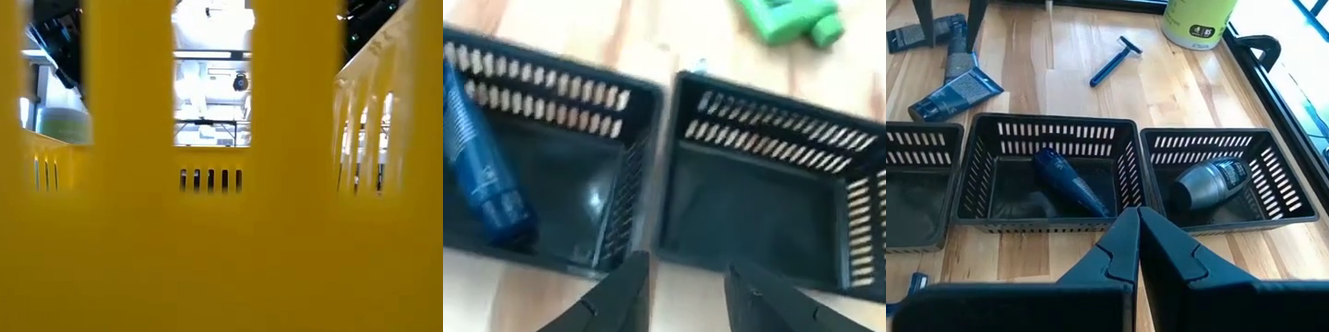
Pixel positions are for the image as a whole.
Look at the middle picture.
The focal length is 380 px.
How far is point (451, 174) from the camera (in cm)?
22.7
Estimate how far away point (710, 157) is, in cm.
26.8
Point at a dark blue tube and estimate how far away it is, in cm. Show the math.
Pixel: (478, 163)
Opposite edges: (454, 171), (497, 148)
Apparent size = √((497 − 454)² + (171 − 148)²) = 49 px
True size ≈ 2.8 cm
Distance = focal length × true size ÷ apparent size = 380 × 2.8 ÷ 49 = 21.7 cm
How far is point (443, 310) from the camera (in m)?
0.204
